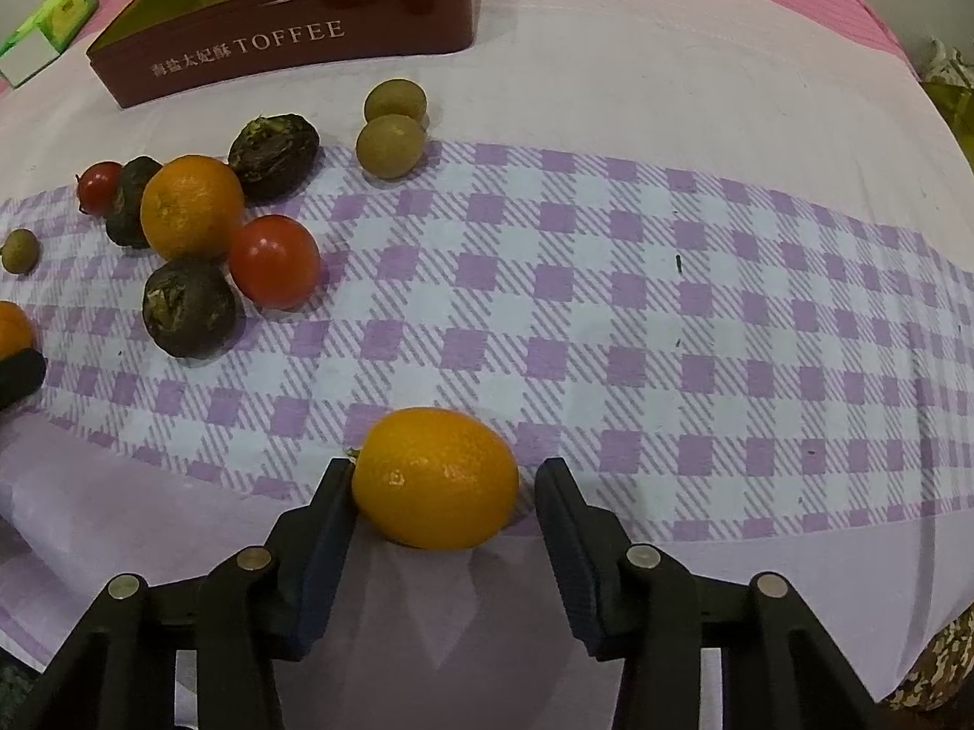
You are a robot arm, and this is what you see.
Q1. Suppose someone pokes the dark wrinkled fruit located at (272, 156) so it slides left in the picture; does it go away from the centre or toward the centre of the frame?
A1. away from the centre

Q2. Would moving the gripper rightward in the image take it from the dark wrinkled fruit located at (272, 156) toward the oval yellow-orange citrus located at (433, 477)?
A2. yes

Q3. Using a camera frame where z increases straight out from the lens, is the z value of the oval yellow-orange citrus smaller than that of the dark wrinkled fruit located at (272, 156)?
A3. yes

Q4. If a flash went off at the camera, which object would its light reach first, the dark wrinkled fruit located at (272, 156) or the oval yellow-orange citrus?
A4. the oval yellow-orange citrus

